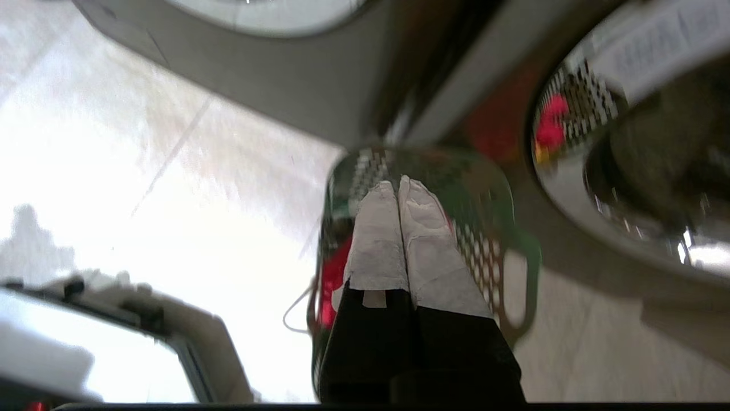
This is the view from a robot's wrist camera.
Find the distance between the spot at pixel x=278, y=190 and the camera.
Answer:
78.1 centimetres
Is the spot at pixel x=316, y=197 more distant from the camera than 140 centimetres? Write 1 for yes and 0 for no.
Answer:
0
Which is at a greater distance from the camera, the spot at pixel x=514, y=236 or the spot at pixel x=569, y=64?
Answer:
the spot at pixel x=514, y=236
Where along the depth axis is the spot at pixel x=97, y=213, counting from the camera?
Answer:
71.2 centimetres
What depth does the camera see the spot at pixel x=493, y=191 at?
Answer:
56.9 centimetres
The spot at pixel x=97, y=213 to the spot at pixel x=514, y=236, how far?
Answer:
74.5 centimetres
